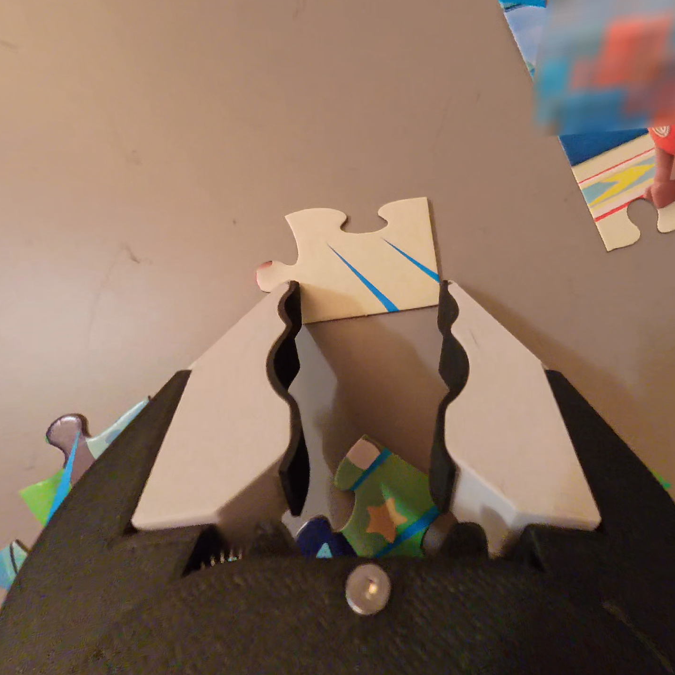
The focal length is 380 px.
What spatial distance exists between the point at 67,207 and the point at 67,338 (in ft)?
0.170

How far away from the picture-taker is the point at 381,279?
0.153 m

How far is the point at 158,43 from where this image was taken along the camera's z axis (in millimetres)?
162

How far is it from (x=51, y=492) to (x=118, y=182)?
0.122 metres

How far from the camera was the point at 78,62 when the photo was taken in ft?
0.538

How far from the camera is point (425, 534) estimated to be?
0.484ft

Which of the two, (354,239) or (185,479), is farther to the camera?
(354,239)

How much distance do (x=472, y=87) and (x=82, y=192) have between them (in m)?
0.165

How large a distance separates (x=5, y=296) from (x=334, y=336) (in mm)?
128

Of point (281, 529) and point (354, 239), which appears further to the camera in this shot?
point (354, 239)

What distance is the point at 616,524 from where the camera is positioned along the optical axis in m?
0.058

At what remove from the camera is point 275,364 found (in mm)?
99

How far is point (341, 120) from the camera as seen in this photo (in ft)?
0.512

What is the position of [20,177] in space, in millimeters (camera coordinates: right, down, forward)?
(-124, -64, 163)

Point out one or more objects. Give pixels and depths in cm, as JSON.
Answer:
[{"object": "grey table", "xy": [118, 98], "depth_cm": 16.2}]

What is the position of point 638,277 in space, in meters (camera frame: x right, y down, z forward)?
(0.126, -0.025, 0.145)

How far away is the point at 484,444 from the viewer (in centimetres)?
7.3

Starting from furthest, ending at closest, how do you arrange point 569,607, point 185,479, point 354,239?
point 354,239
point 185,479
point 569,607
